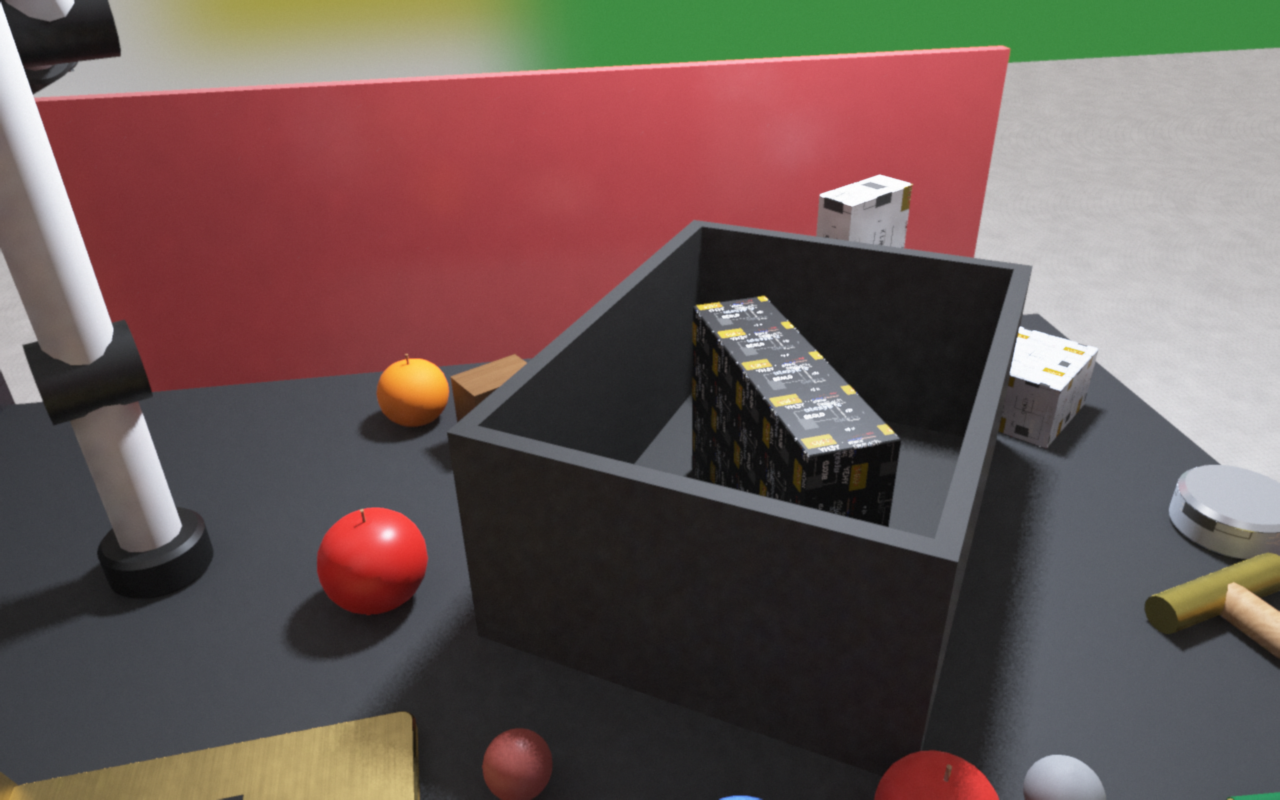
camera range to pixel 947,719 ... 577 mm
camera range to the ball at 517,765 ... 514 mm
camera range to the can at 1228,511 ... 693 mm
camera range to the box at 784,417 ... 585 mm
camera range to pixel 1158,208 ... 3112 mm
